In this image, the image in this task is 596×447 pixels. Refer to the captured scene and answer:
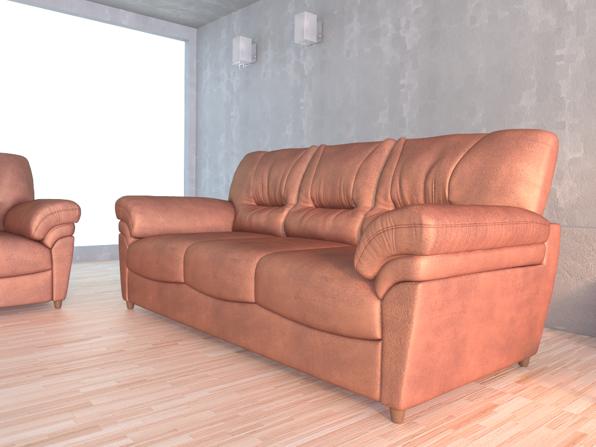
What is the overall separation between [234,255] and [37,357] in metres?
0.89

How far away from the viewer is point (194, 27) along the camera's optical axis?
18.4 ft

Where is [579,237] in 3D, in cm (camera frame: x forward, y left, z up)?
(259, -141, -7)

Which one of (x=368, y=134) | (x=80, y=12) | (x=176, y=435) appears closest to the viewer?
(x=176, y=435)

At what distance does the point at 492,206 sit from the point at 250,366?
3.55ft

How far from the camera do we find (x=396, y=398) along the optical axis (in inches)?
59.1

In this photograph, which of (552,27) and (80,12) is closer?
(552,27)

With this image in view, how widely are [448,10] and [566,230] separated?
1.61m

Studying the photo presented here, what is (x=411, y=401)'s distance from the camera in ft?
4.99

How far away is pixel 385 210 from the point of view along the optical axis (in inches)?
94.2

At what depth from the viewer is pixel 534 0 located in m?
2.90

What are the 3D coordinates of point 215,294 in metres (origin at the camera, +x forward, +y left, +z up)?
(2.21, 0.35, -0.31)

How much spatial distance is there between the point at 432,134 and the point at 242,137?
85.5 inches

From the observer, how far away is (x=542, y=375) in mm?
1986

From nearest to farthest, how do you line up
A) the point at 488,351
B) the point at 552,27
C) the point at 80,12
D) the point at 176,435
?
the point at 176,435 → the point at 488,351 → the point at 552,27 → the point at 80,12

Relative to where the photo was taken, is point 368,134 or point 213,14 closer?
point 368,134

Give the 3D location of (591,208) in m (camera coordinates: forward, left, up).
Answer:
(2.70, -1.54, 0.08)

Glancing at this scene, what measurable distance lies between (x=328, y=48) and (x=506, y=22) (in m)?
1.49

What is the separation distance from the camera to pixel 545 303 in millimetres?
2023

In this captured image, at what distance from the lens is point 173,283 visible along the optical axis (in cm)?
253

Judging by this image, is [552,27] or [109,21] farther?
[109,21]

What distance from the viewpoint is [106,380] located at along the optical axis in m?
1.85

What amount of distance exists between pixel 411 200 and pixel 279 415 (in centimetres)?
115
